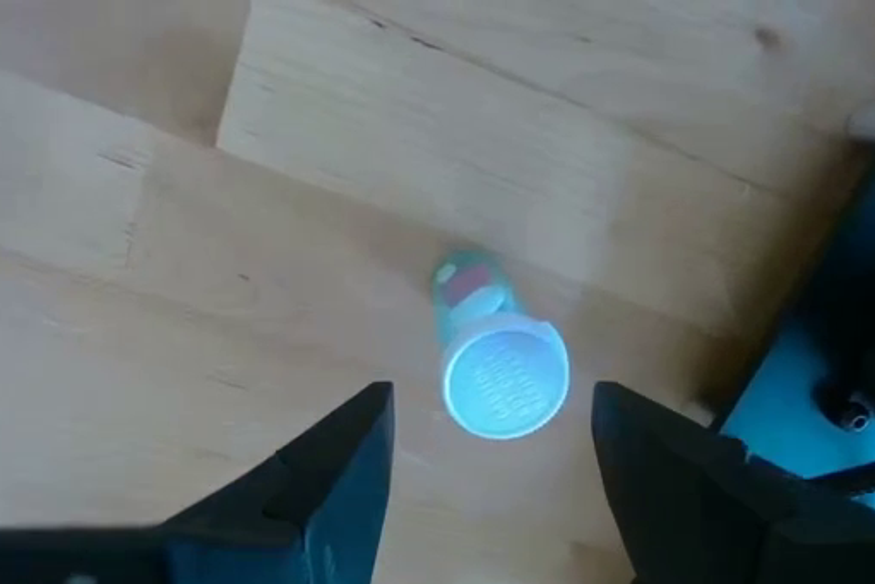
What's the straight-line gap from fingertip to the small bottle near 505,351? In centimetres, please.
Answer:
1.2 cm
